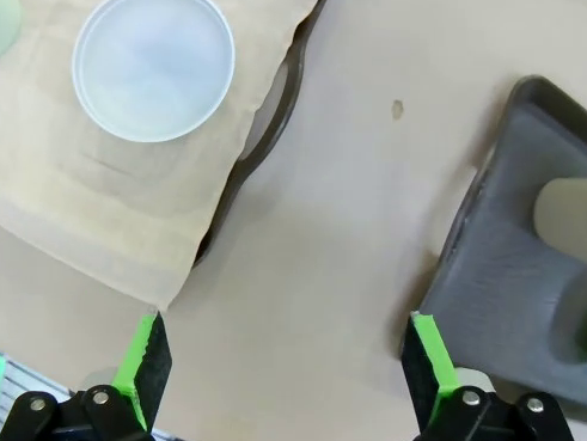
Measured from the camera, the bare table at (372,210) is 35.6cm away.
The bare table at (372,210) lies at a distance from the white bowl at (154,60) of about 21.3cm.
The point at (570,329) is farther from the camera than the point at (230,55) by 11.7cm.
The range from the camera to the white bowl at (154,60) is 30.7cm.
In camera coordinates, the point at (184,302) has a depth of 35.3cm.
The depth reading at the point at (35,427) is 7.8cm.
